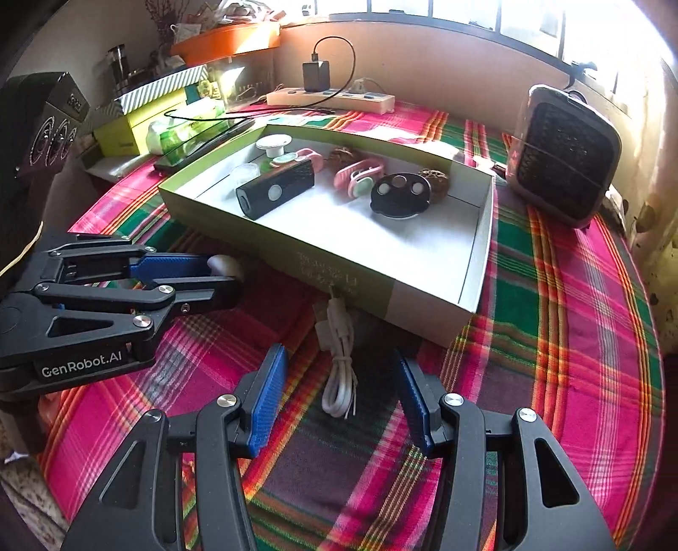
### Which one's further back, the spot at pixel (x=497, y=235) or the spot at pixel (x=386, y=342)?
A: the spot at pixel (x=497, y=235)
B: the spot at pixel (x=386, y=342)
A

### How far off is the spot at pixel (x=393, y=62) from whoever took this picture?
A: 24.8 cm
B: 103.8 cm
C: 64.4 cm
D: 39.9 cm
D

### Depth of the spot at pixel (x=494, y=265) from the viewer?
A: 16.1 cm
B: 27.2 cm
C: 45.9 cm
A

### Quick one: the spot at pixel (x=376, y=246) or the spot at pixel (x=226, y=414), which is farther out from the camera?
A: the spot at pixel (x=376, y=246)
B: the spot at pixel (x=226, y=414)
A

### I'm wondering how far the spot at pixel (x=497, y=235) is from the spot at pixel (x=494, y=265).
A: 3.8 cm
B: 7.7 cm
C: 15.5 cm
A

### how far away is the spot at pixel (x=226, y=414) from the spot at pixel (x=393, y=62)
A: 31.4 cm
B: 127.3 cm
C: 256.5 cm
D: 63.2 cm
D

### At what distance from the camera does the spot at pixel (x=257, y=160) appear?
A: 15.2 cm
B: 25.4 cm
B

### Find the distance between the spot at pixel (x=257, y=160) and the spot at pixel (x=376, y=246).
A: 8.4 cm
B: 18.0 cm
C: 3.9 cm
B

